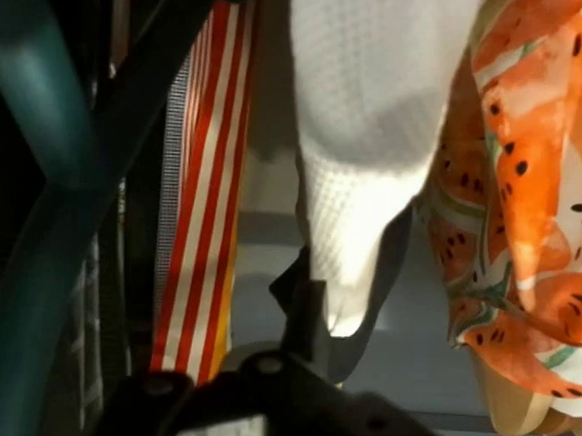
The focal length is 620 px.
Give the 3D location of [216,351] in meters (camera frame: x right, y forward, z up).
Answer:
(-0.046, 0.396, -0.084)

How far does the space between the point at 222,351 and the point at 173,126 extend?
144 mm

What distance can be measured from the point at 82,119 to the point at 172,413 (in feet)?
0.361

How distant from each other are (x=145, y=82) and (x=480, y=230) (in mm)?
189

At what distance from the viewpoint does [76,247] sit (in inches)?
7.53

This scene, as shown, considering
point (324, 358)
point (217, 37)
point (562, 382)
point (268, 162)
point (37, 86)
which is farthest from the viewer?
point (268, 162)

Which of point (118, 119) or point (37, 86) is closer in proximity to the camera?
point (37, 86)

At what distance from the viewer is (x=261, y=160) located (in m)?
0.564

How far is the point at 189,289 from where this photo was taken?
0.384 meters

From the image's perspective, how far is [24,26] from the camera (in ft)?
0.525

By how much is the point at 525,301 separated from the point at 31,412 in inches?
7.56

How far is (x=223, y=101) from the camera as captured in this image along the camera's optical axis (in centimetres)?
37.1

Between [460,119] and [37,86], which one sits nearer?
[37,86]

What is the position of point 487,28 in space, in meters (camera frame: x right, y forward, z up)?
(0.082, 0.250, 0.079)

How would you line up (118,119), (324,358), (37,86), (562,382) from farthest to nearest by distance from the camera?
(562,382)
(118,119)
(37,86)
(324,358)

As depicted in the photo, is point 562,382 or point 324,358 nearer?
point 324,358

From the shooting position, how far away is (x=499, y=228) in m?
0.294

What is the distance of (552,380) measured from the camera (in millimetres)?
252

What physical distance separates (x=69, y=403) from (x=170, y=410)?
16.9 centimetres

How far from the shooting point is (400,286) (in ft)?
1.856

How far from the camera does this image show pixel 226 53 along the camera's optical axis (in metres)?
0.364

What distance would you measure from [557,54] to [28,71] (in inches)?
7.08

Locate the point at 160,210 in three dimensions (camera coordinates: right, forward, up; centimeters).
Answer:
(-7.4, 37.1, 0.4)
